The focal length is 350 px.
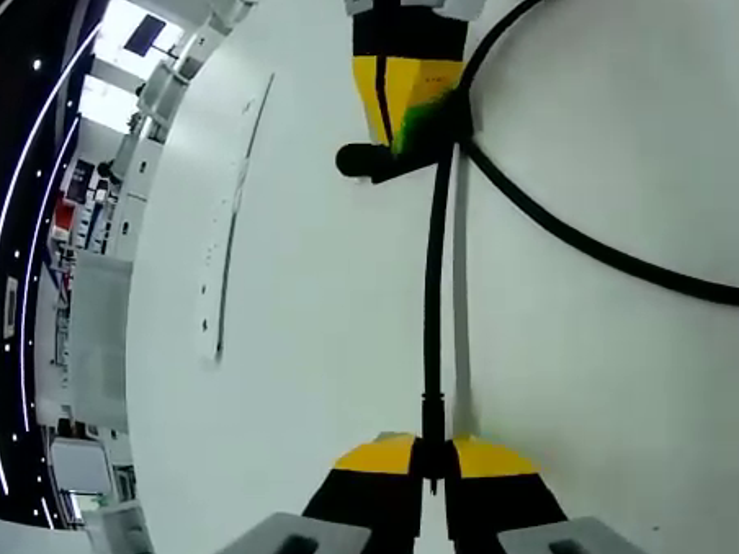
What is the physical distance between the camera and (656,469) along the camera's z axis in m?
0.065

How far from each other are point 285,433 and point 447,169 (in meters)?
0.164

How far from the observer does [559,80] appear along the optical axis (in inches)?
4.28

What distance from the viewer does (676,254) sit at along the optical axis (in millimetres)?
74

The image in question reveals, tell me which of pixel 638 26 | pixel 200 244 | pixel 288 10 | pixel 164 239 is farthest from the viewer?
pixel 164 239

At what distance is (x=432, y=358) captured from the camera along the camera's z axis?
114 mm

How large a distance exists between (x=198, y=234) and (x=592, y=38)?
1.205 ft

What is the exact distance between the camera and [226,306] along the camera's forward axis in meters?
0.253

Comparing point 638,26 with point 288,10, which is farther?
point 288,10

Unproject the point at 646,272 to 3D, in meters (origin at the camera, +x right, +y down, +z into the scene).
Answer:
(0.081, -0.001, 0.078)

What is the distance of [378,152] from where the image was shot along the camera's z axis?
15.6 cm

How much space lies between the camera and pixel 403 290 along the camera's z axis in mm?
143

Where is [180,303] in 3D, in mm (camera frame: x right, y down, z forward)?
(-212, 29, 342)

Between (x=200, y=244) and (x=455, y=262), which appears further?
(x=200, y=244)

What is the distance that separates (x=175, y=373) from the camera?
332mm

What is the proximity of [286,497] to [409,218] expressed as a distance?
0.576 feet

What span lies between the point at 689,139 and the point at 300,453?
0.229m

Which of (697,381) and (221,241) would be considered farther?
(221,241)

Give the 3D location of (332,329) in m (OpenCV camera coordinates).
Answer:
(-0.018, 0.025, 0.167)

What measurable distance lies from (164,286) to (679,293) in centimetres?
50.2

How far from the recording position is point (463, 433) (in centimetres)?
11.3

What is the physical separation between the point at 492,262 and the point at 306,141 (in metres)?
0.161

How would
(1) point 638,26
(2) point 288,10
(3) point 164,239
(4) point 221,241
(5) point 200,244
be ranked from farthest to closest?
(3) point 164,239 → (2) point 288,10 → (5) point 200,244 → (4) point 221,241 → (1) point 638,26
